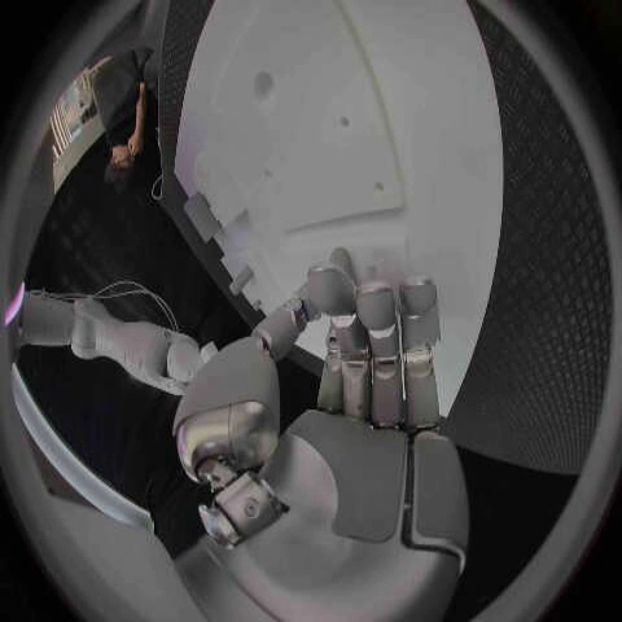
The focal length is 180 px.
Input: From this vantage point, how far off is pixel (468, 377)? Give it in inches.
Output: 5.0 inches.
Input: Distance of pixel (187, 347) from the lens? Give it in inches.
Output: 12.4 inches.
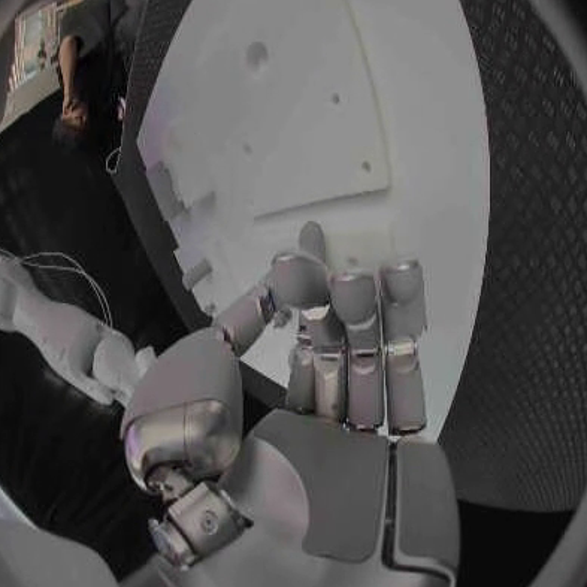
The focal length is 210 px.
Input: From this vantage point, how far off is pixel (209, 274)? Give it in inches.
Output: 9.8 inches.
Input: Distance of pixel (185, 181) from the lens? Give it in inches.
Output: 6.9 inches.
